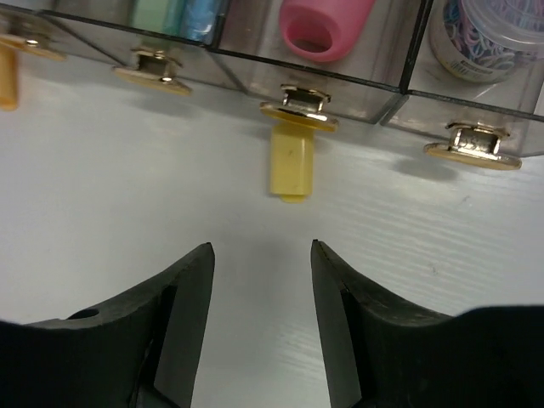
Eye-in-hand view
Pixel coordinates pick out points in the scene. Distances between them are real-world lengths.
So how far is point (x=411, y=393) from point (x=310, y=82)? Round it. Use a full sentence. As the crow flies, point (x=411, y=393) to point (x=310, y=82) is 13 centimeters.
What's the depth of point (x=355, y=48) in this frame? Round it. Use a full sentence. Seen from the camera, point (x=355, y=48) lies at a depth of 19 centimeters.
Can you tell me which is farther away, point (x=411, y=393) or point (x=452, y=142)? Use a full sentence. Seen from the camera, of point (x=411, y=393) and point (x=452, y=142) the further one is point (x=452, y=142).
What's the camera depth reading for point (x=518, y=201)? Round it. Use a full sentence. Relative to the camera, point (x=518, y=201) sits at a depth of 18 centimeters.
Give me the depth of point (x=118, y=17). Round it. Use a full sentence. The camera sees point (x=118, y=17) at a depth of 19 centimeters.
